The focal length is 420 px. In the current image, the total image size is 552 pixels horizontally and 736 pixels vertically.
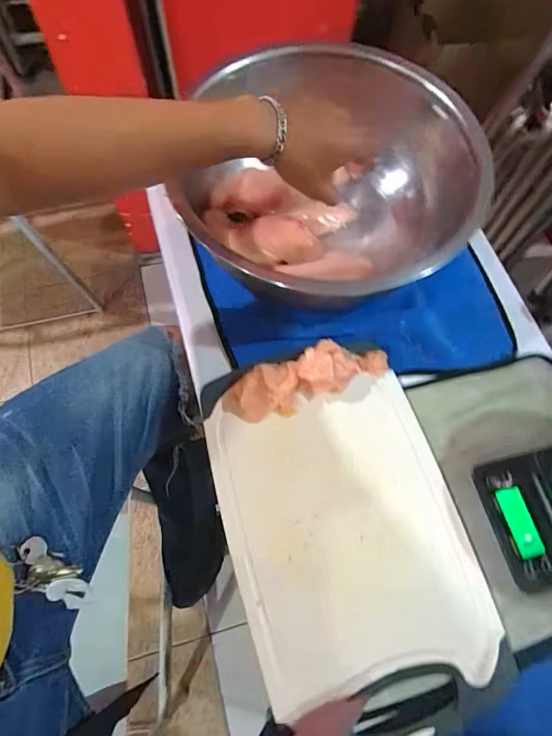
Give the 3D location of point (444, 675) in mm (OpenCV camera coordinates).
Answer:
(156, 284, 391)

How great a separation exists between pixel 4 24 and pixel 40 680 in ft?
7.09

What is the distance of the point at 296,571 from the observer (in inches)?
16.95

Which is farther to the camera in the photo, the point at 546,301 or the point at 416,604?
the point at 546,301

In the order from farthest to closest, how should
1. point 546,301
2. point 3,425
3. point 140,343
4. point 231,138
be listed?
point 546,301 > point 140,343 > point 3,425 > point 231,138

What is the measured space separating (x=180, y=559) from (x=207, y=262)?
1.648 feet

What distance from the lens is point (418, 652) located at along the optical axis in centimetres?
39.3

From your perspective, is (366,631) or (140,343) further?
(140,343)

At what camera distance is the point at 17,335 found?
1.06m

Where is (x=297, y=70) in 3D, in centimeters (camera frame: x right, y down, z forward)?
(2.7, -38.2, 54.4)

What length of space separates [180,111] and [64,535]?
0.41m

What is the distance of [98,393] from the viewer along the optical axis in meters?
0.49

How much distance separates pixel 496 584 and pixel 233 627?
59.0cm

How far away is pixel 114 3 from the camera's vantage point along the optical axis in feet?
2.35

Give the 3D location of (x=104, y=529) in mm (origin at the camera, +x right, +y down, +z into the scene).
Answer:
(-184, 173, 454)

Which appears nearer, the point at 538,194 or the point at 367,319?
the point at 367,319

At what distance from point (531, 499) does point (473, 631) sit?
0.474 ft

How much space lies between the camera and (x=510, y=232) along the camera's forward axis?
0.80 metres

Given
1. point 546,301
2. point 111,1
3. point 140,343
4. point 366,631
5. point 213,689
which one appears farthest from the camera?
point 546,301

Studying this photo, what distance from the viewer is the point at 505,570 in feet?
1.40

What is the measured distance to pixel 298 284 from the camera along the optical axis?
40.5cm

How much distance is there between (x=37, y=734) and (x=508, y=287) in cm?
70.1

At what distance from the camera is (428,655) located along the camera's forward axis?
392mm
